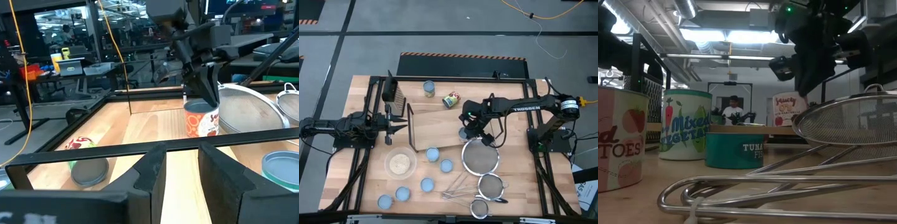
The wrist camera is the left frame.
- Point (58, 28) or the shelf seen at (147, 124), which one's closer? Answer in JSON.
- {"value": "shelf seen at (147, 124)"}
- Point (51, 121) or point (245, 121), which one's closer? Answer in JSON.
- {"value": "point (245, 121)"}
- Point (234, 116) or point (152, 11), which one's closer? Answer in JSON.
- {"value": "point (152, 11)"}
- Point (163, 96) or point (157, 14), which one's closer? Answer in JSON.
- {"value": "point (157, 14)"}
- Checking: how far is the shelf seen at (147, 124) from point (245, 121) in cm? Roughly is fine. Answer in JSON.
- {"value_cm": 25}
